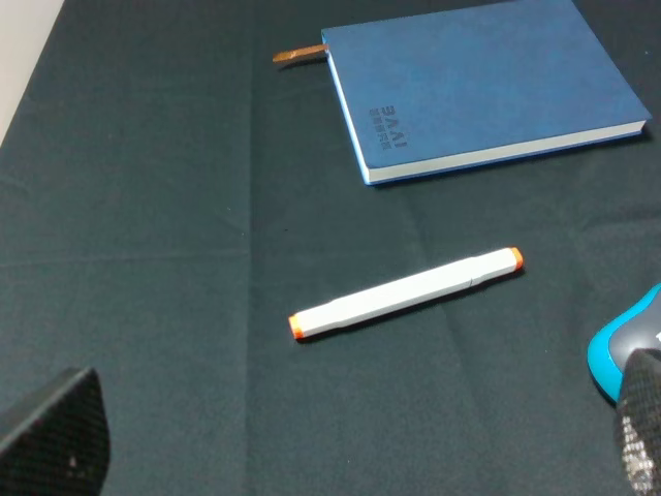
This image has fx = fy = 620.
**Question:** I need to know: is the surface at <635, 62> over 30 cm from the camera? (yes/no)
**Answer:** Yes.

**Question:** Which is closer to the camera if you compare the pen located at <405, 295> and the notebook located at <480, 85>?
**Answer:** pen

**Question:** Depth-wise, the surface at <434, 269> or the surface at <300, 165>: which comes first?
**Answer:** surface at <434, 269>

